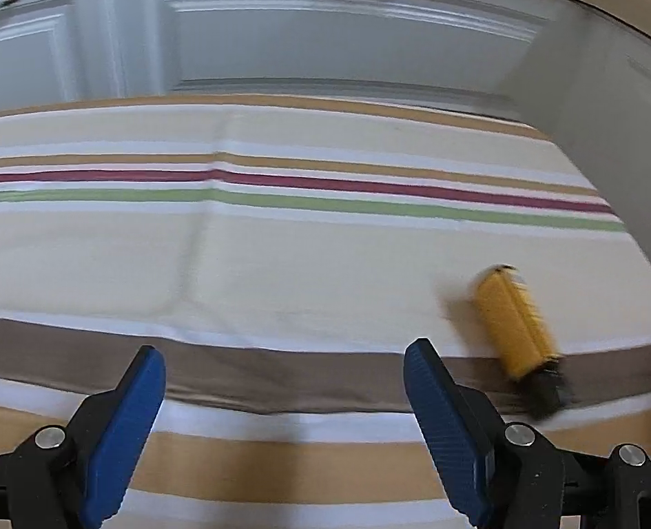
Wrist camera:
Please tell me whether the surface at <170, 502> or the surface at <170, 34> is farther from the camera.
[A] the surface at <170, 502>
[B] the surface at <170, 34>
B

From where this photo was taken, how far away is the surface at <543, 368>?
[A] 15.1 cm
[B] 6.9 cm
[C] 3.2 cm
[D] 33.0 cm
A

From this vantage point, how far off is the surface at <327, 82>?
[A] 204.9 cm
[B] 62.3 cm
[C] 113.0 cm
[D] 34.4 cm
B

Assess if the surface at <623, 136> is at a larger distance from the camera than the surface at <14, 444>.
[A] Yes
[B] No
A

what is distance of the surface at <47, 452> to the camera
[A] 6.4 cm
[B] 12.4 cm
A

